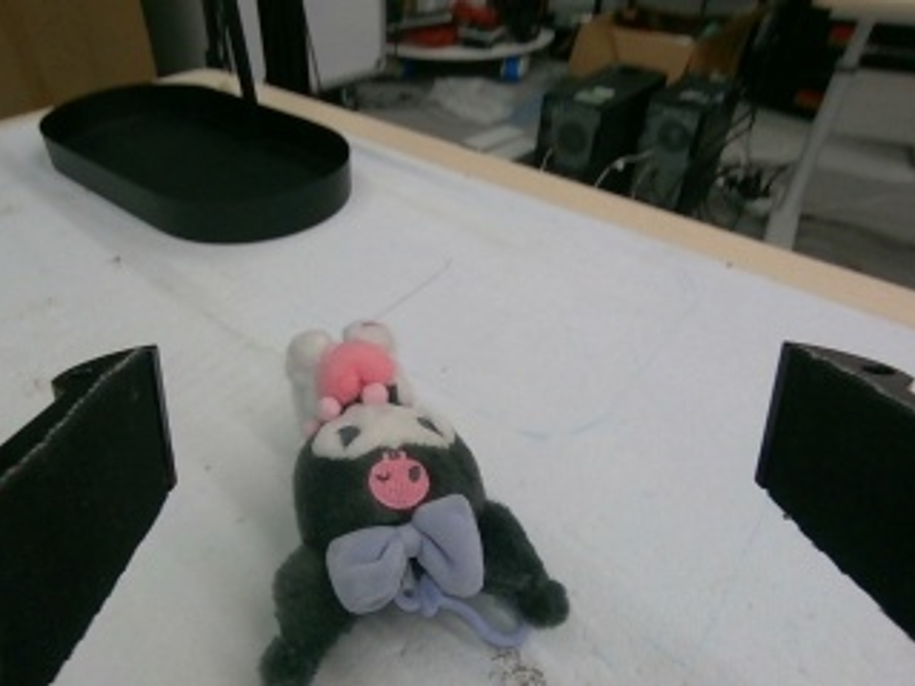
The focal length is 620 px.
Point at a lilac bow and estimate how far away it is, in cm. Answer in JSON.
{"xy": [370, 553], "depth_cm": 18.0}
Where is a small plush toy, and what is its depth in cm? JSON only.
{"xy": [413, 544], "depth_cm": 18.4}
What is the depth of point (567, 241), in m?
0.405
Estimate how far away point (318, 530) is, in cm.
19.3
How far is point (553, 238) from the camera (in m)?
0.409
